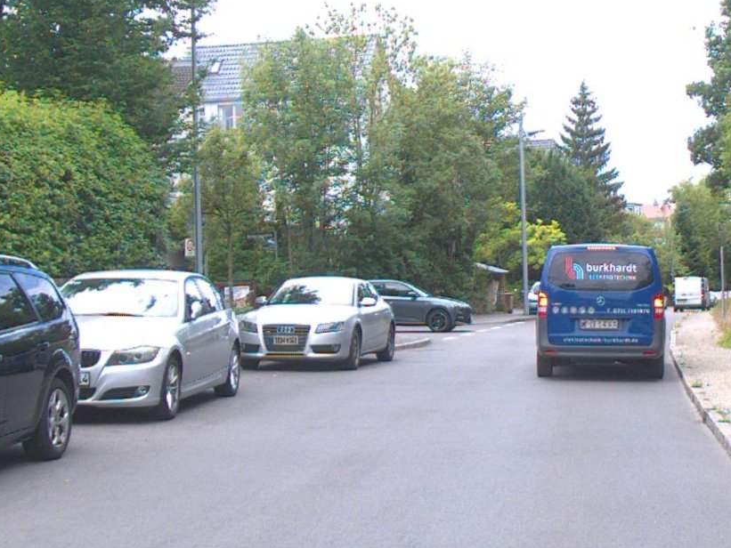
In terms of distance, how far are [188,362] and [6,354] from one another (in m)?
4.53

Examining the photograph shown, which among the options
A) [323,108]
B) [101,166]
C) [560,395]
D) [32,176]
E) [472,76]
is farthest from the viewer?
[472,76]

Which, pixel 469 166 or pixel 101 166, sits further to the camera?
pixel 469 166

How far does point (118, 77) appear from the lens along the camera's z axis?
2474 centimetres

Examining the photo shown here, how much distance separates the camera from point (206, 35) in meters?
29.6

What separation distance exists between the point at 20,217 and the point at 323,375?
187 inches

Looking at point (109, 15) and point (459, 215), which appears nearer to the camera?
point (109, 15)

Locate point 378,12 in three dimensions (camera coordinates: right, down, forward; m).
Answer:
(0.51, -9.13, 53.03)

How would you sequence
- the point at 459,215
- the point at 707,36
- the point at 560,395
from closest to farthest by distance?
the point at 560,395 → the point at 459,215 → the point at 707,36

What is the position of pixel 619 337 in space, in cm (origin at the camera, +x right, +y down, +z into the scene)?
(351, 85, 1971)

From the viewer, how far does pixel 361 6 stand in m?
54.0

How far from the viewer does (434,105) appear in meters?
55.5

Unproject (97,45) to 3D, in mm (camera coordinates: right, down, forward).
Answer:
(-4445, -3642, 24741)

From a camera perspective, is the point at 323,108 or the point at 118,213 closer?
the point at 118,213

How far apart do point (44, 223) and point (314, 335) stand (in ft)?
13.9

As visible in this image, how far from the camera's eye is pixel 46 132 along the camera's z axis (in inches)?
829

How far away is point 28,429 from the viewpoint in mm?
11287

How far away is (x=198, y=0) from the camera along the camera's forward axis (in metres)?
28.6

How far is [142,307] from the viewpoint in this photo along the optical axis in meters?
17.4

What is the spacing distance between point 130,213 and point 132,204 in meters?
0.36

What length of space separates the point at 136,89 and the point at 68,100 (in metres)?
1.15

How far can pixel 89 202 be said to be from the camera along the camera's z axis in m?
21.9

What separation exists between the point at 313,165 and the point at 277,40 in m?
5.38
